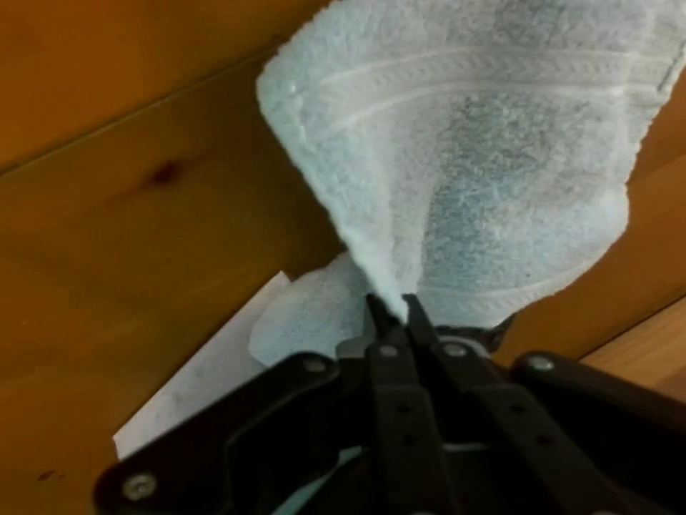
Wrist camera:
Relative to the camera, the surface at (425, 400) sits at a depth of 0.102 meters.
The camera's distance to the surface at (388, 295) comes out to 0.158 meters.
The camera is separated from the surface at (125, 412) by 0.230 meters.
